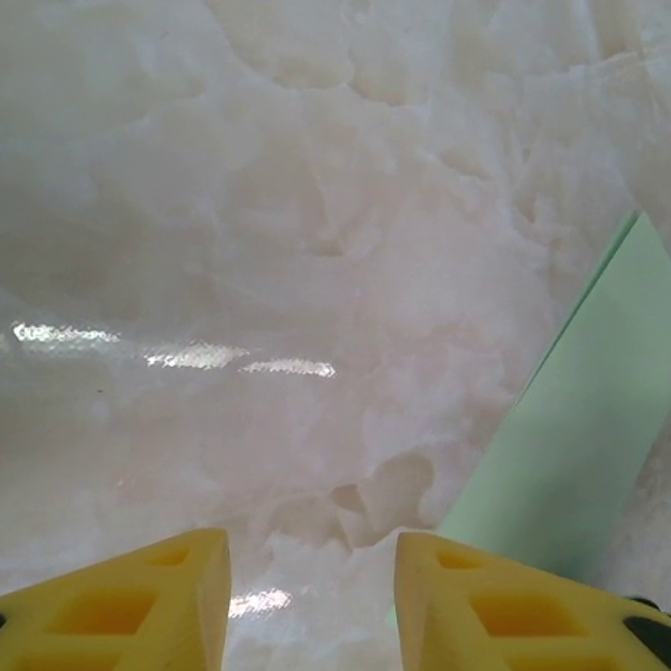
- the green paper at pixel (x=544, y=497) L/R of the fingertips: Right.
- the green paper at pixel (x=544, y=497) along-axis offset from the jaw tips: 0.103 m.
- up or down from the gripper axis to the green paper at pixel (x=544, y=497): Down.
